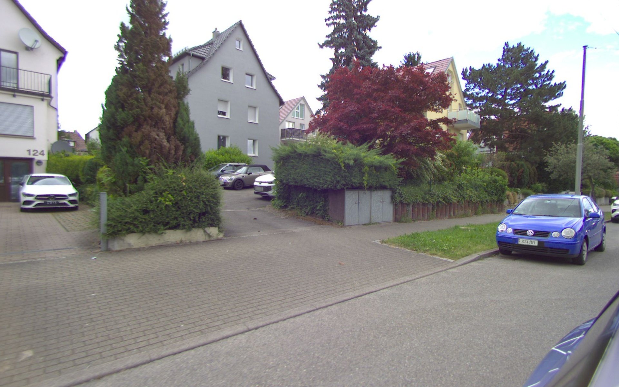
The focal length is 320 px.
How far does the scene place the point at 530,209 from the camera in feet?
29.5

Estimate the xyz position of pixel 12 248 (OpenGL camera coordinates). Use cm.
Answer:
(-594, -114, -648)

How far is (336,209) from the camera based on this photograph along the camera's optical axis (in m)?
11.2

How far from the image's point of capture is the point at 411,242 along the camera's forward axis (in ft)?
26.9

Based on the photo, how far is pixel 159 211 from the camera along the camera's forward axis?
7.03 m

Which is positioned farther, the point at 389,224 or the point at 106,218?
the point at 389,224

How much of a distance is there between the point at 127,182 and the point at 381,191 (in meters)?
8.41

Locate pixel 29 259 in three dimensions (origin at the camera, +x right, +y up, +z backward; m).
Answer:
(-4.86, -1.18, -5.63)

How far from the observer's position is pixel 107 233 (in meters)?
6.45

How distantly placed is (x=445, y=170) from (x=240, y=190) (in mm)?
12103

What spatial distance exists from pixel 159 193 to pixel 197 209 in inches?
36.2

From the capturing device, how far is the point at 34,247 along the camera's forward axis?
6651 millimetres

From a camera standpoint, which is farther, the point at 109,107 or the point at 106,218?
the point at 109,107

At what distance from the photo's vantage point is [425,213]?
1410 cm

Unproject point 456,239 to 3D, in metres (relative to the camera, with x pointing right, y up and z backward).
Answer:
(3.90, -1.23, -8.27)

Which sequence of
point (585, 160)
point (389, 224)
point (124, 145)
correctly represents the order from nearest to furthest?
1. point (124, 145)
2. point (389, 224)
3. point (585, 160)

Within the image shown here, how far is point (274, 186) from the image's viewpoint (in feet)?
43.4

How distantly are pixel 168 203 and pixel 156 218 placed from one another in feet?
1.26

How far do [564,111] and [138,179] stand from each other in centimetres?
3801

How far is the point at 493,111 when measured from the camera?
3252 centimetres

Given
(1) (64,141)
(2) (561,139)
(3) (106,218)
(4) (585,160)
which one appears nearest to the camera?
(3) (106,218)

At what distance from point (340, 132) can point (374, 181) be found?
4.54 metres

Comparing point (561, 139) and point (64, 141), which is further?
point (561, 139)
